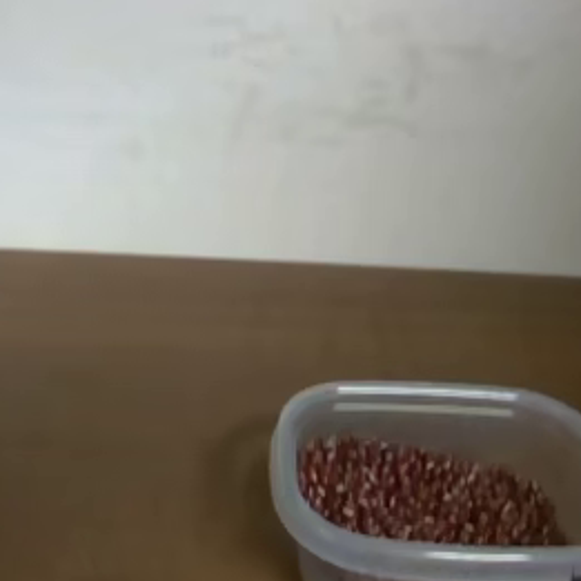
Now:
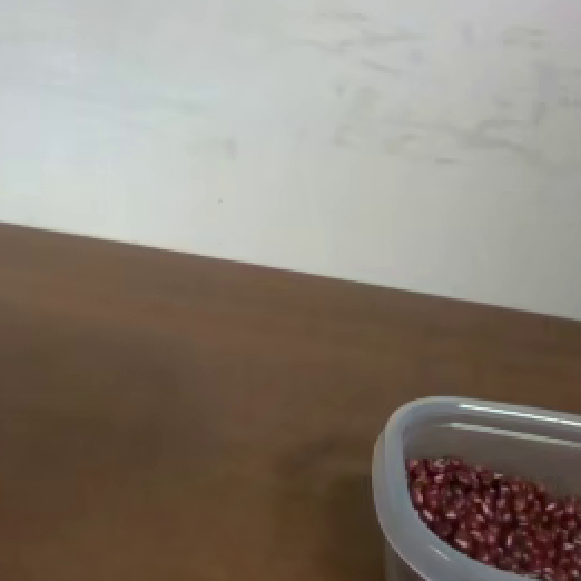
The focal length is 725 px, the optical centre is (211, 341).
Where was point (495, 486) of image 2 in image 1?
[381, 455]
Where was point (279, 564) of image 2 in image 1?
[206, 545]
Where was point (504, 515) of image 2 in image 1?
[388, 479]
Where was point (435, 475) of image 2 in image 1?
[328, 453]
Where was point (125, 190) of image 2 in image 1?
[40, 203]
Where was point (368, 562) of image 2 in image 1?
[283, 531]
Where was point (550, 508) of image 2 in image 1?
[430, 466]
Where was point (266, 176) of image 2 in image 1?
[170, 175]
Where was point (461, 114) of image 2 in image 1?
[341, 99]
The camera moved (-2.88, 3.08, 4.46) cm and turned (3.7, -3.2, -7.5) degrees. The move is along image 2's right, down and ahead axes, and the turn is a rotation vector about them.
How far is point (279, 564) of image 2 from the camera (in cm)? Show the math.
Same point in image 1: (206, 545)
Lens distortion: small
Without the rotation = (206, 545) rotated by (-3.7, 3.2, 7.5) degrees = (216, 597)
Disparity in x = 216 - 279 = -63 px
Pixels from centre = 216 - 211 = 5 px
Depth = (focal length × move right - pixels from centre × move ahead) / disparity = (725 × (-2.88) - 5 × 4.46) / (-63) = (-2088 - 22.3) / (-63) = -2110.3 / (-63) = 33.5 cm
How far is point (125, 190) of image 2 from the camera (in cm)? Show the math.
Same point in image 1: (40, 203)
Lens distortion: small
Without the rotation = (40, 203) rotated by (-3.7, 3.2, 7.5) degrees = (100, 234)
Disparity in y = 234 - 190 = 44 px
Pixels from centre = 234 - 341 = -107 px
Depth = (focal length × move down - pixels from centre × move ahead) / disparity = (725 × 3.08 - (-107) × 4.46) / 44 = (2233 - (-477.22)) / 44 = 2710.22 / 44 = 61.6 cm
